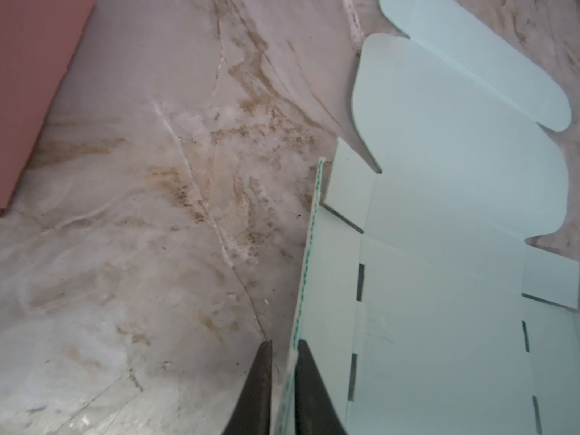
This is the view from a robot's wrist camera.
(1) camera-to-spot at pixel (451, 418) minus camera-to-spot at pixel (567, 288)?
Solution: -4.9 cm
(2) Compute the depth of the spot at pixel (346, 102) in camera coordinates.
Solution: 15.7 cm
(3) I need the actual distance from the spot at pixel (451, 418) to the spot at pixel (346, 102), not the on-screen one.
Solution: 19.3 cm
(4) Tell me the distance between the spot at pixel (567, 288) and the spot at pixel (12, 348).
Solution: 34.8 cm
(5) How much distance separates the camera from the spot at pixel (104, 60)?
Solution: 11.5 cm
